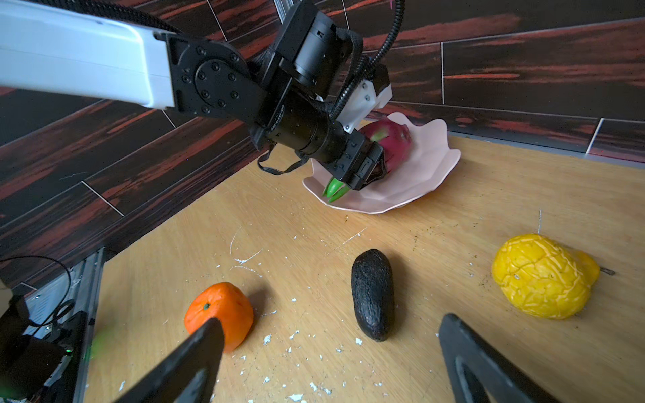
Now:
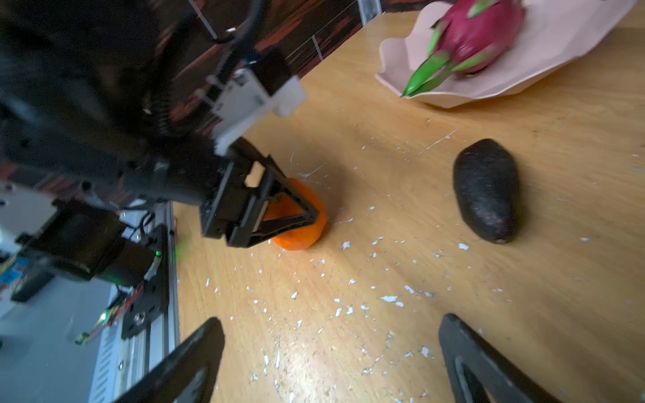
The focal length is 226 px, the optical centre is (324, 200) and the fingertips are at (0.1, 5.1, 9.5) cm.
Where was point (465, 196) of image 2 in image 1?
[355, 299]
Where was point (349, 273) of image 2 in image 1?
[265, 370]
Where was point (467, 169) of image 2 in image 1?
[356, 276]
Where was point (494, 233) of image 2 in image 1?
[372, 334]
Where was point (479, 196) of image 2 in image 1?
[361, 302]
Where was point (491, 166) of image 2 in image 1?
[371, 276]
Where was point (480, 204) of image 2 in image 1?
[362, 308]
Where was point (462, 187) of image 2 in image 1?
[353, 290]
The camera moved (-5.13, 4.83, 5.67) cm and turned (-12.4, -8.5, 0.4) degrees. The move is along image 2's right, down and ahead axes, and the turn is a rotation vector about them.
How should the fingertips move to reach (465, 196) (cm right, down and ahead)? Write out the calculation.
In image 1: (355, 299)
Lens distortion: small
Without the rotation = (355, 299) rotated by (12.4, 8.5, -0.4) degrees = (387, 247)
Disparity in x = 387 - 465 = -78 px
Pixels from centre = 387 - 324 = 63 px
Depth = (focal length × move right - pixels from centre × move ahead) / disparity = (226 × (-5.13) - 63 × 5.67) / (-78) = (-1159.38 - 357.21) / (-78) = -1516.59 / (-78) = 19.4 cm
Right of the camera = (x - centre x) × depth / focal length = (465 - 324) × 19.4 / 226 = 12.1 cm
Down from the camera = (y - centre y) × depth / focal length = (196 - 200) × 19.4 / 226 = -0.3 cm
From the fingertips = (right, down, depth) - fingertips = (12.1, -0.3, 19.4) - (0.1, 5.1, 9.5) = (12.0, -5.4, 9.9) cm
If I closed now, would that point be between the fingertips? no
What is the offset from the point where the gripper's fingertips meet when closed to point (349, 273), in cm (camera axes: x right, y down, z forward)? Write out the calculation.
In image 1: (265, 370)
Lens distortion: small
Without the rotation = (265, 370) rotated by (12.4, 8.5, -0.4) degrees = (306, 300)
Disparity in x = 306 - 349 = -43 px
Pixels from centre = 306 - 324 = -18 px
Depth = (focal length × move right - pixels from centre × move ahead) / disparity = (226 × (-5.13) - (-18) × 5.67) / (-43) = (-1159.38 - (-102.06)) / (-43) = -1057.32 / (-43) = 24.6 cm
Right of the camera ≈ 2.8 cm
Down from the camera ≈ 7.5 cm
From the fingertips = (right, down, depth) - fingertips = (2.8, 7.5, 24.6) - (0.1, 5.1, 9.5) = (2.7, 2.4, 15.1) cm
If I closed now, would that point be between the fingertips? no
